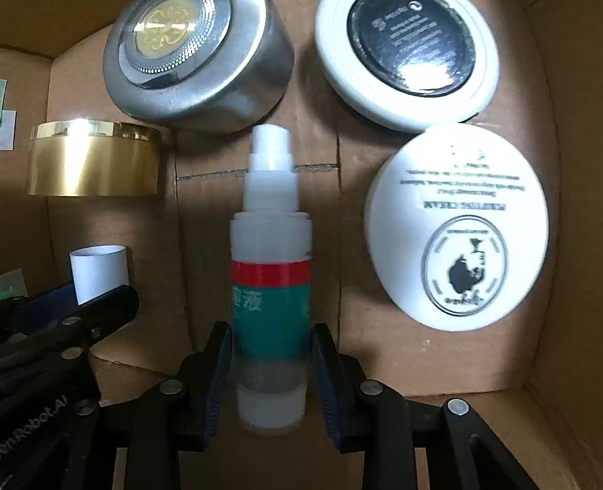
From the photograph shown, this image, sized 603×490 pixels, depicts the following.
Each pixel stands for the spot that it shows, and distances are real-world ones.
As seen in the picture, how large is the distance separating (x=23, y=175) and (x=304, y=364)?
199 mm

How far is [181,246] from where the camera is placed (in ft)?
0.437

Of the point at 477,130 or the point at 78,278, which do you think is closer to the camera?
the point at 477,130

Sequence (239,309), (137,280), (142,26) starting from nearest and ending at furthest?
(142,26), (239,309), (137,280)

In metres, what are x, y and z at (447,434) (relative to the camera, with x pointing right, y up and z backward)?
(0.039, -0.047, -0.057)

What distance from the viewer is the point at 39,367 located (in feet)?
0.197

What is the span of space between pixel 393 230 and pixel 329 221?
0.043 meters

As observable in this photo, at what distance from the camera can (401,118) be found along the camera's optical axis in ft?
0.275

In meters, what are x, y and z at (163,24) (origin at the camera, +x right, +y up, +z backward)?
(-0.040, 0.070, -0.065)

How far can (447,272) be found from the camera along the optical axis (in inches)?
3.17

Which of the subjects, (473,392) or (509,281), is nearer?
(509,281)

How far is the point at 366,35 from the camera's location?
0.077 metres

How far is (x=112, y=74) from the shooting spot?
7.2 centimetres

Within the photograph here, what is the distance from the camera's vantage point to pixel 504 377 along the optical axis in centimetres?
12.2

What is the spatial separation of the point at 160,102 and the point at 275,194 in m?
0.050

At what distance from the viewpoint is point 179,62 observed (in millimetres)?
68

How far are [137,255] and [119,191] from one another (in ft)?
0.199

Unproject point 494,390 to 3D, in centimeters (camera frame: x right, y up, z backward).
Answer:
(11.3, -8.0, -12.5)

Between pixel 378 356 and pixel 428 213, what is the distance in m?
0.081

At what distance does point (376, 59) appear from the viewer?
0.260 feet

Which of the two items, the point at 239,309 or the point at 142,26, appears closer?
the point at 142,26

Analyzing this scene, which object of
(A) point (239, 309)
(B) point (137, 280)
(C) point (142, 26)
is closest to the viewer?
(C) point (142, 26)

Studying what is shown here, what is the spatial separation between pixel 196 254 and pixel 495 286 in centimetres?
12.5
